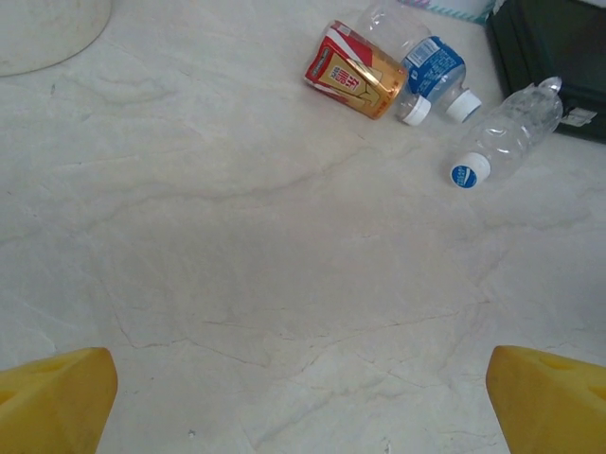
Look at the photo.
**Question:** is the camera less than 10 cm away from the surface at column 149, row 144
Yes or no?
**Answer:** No

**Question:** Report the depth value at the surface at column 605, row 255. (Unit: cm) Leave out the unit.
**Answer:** 39.6

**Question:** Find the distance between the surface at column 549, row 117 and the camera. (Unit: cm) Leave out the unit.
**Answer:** 39.7

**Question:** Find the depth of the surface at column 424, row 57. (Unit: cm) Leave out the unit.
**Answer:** 38.2

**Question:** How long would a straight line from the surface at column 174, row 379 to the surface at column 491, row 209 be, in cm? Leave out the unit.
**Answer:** 34.0

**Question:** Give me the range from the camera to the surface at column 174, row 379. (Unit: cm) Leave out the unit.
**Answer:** 24.9

